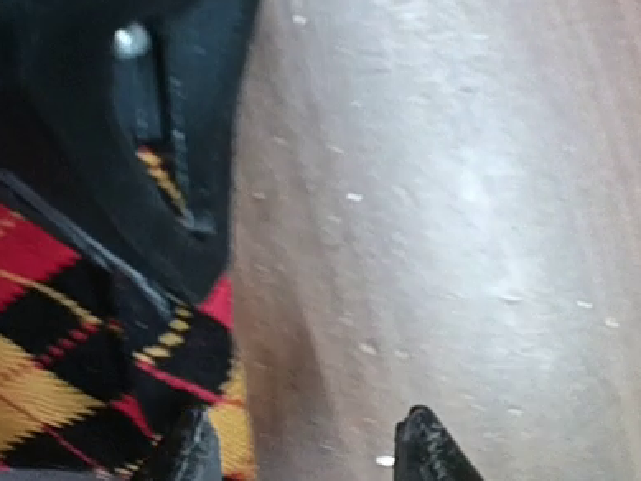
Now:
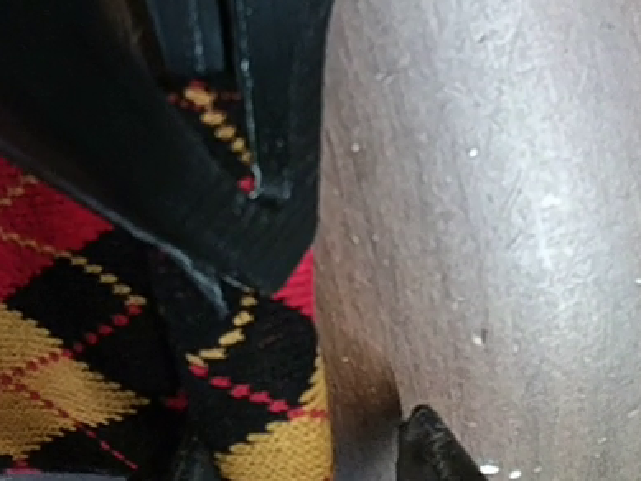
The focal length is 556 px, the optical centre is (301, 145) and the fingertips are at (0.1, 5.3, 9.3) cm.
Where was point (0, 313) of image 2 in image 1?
out of view
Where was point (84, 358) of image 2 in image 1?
[51, 368]
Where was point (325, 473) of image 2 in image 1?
[250, 454]
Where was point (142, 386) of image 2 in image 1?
[98, 391]
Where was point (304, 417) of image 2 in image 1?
[231, 406]
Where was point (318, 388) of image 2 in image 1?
[241, 384]
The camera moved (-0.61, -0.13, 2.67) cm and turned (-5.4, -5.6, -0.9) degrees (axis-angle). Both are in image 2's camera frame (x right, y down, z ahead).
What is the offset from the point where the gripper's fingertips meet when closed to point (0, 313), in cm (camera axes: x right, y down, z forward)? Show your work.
In image 1: out of view, so can't triangulate
Depth ≈ 9.3 cm
Right of the camera ≈ -5.8 cm
Down from the camera ≈ 3.2 cm
Offset = (right, down, depth) − fingertips = (-5.8, 3.2, 9.3) − (0.1, 5.3, 9.3) = (-5.9, -2.1, 0.0) cm
Would the fingertips close on that exact spot? no
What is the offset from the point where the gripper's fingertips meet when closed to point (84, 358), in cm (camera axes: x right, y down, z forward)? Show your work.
In image 1: (51, 368)
Lens distortion: too large to triangulate
Depth ≈ 9.3 cm
Right of the camera ≈ -4.0 cm
Down from the camera ≈ 4.0 cm
Offset = (right, down, depth) − fingertips = (-4.0, 4.0, 9.3) − (0.1, 5.3, 9.3) = (-4.1, -1.3, 0.0) cm
Would the fingertips close on that exact spot? maybe
